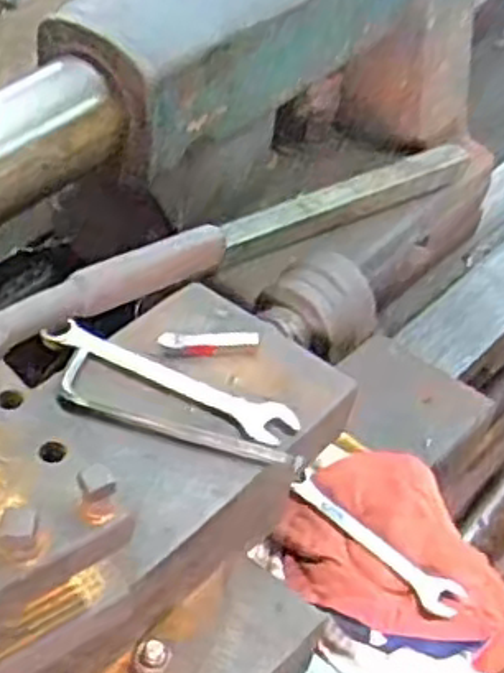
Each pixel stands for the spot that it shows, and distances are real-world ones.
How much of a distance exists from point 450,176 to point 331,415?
412 mm

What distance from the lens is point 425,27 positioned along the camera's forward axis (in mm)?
940

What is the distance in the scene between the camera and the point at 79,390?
548mm

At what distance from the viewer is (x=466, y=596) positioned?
636mm

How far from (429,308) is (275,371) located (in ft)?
1.22

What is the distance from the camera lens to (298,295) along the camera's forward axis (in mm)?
631

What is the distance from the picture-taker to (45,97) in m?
0.65

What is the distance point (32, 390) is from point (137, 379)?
65 millimetres

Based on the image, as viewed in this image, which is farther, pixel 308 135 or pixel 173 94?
pixel 308 135

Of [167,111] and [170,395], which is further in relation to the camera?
[167,111]

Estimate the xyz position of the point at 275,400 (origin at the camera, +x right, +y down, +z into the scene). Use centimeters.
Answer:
(1.4, 3.9, 57.4)

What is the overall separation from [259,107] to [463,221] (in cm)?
26.6

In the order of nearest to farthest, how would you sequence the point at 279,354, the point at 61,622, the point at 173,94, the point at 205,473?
the point at 61,622
the point at 205,473
the point at 279,354
the point at 173,94

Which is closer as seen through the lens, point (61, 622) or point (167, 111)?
point (61, 622)

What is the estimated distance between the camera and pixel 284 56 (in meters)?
0.73

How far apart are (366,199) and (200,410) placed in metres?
0.36

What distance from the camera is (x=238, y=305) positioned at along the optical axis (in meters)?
0.63

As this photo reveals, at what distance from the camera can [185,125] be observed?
2.283 ft

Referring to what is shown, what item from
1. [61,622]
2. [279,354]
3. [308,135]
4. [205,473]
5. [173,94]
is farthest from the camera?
[308,135]

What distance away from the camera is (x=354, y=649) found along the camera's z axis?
0.61 meters

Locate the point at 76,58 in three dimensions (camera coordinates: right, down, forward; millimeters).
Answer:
(-118, -180, 657)

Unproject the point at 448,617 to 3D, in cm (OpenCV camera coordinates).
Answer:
(12.9, 18.4, 61.5)

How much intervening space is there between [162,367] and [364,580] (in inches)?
7.98
